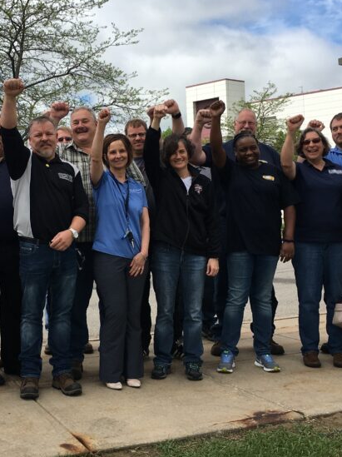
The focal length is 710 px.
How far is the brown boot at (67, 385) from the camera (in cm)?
463.0
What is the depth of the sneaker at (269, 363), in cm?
496.0
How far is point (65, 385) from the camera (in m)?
4.572
